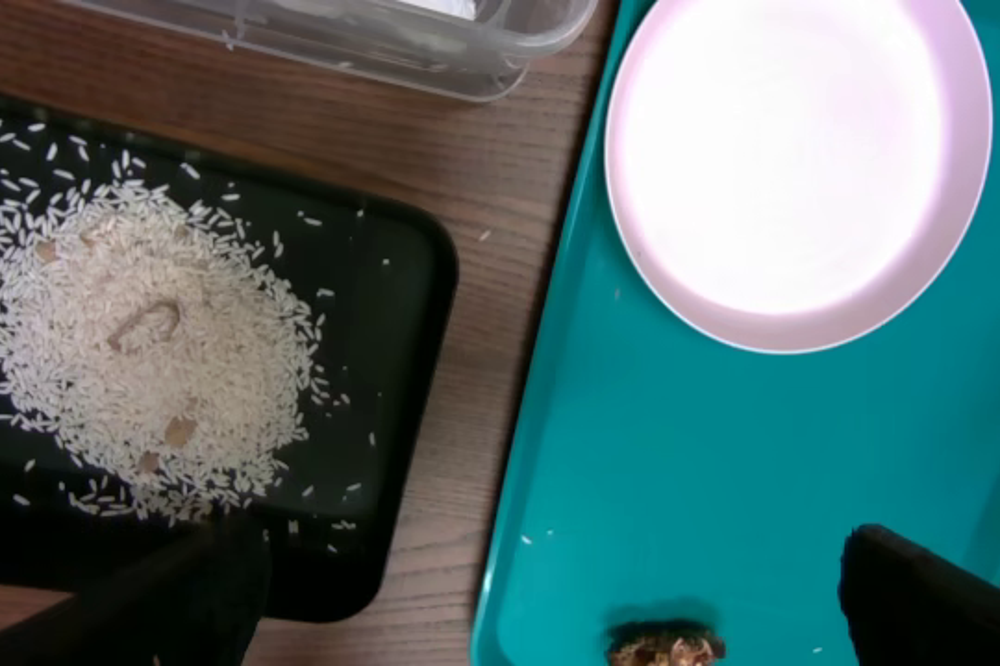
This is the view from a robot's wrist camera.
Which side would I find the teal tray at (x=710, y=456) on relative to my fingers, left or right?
Right.
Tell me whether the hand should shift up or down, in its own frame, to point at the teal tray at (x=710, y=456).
Down.
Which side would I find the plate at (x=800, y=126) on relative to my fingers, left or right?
Right.
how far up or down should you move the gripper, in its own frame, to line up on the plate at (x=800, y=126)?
1.4 inches up.
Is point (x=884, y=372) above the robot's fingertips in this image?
Yes.
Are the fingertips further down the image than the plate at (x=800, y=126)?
Yes.
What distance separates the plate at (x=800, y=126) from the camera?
11.2 inches.
